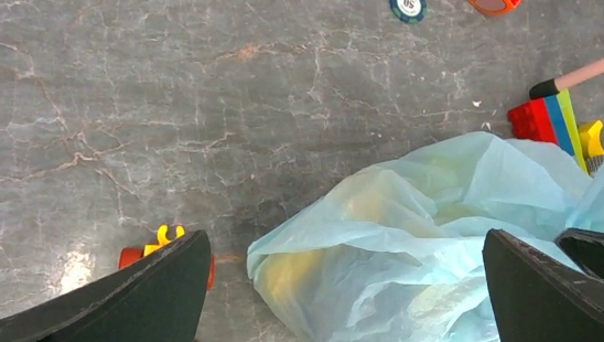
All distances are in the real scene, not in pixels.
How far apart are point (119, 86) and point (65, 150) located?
60 mm

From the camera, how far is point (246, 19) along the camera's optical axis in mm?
411

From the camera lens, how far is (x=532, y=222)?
10.88 inches

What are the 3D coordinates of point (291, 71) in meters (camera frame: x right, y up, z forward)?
(-0.008, 0.085, 0.414)

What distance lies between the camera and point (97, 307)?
0.295 ft

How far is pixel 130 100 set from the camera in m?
0.372

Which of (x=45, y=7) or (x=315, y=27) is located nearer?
(x=45, y=7)

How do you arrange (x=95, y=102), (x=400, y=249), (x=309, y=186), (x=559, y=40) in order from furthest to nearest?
1. (x=559, y=40)
2. (x=309, y=186)
3. (x=95, y=102)
4. (x=400, y=249)

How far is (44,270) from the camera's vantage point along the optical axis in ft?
1.101

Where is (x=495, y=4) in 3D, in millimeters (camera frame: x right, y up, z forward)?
(196, 169, 469)

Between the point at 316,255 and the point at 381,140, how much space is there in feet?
0.490

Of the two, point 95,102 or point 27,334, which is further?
point 95,102

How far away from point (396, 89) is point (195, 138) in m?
0.187

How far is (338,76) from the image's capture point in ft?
1.399

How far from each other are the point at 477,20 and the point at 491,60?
44 mm

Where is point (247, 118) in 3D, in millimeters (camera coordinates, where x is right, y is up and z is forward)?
(-43, 42, 395)

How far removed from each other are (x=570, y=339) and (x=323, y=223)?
8.97 inches

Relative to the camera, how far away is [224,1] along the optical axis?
40.8 cm

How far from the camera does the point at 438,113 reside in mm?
451

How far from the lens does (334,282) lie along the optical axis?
0.298 meters

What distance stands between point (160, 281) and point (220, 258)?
0.860 feet

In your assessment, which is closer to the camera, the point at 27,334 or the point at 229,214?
the point at 27,334

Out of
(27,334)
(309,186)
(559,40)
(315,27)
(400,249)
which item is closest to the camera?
(27,334)
